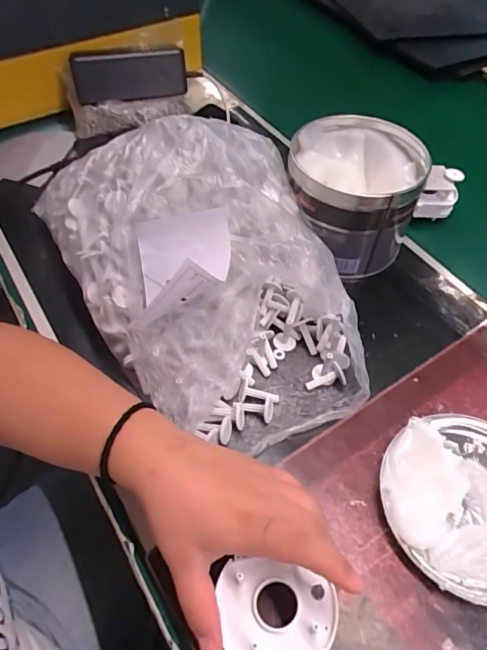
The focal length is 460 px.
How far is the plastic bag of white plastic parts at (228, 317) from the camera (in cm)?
39.5
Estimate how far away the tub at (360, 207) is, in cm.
46.7
